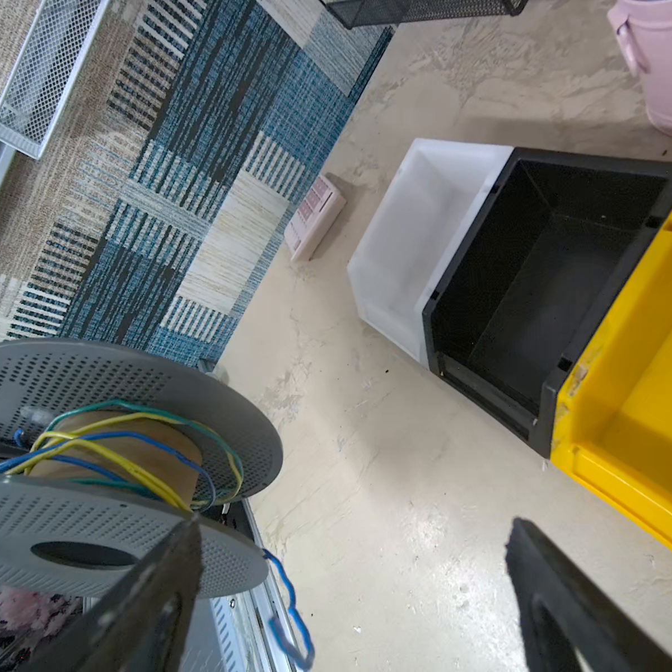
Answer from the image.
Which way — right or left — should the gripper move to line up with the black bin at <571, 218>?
right

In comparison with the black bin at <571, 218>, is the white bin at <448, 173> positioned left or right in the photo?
left

